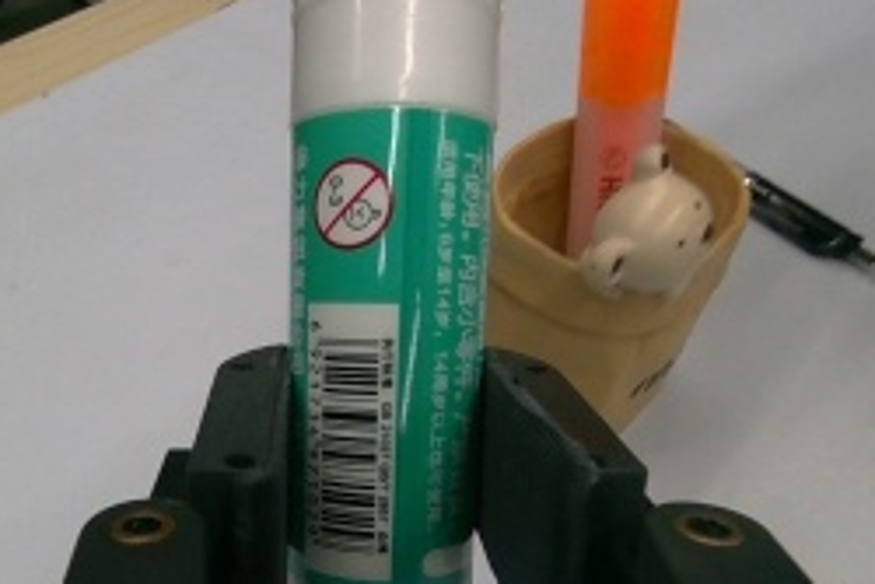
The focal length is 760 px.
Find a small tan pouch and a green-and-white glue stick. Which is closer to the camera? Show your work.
Small tan pouch: at (624, 330), depth ≈ 20.0 cm
Green-and-white glue stick: at (390, 316), depth ≈ 8.4 cm
Depths: 8.4 < 20.0
Closer to the camera: green-and-white glue stick
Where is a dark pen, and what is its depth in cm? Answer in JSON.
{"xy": [813, 225], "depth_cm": 29.9}
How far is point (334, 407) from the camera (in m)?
0.089
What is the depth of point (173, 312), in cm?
29.3
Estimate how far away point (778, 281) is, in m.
0.296
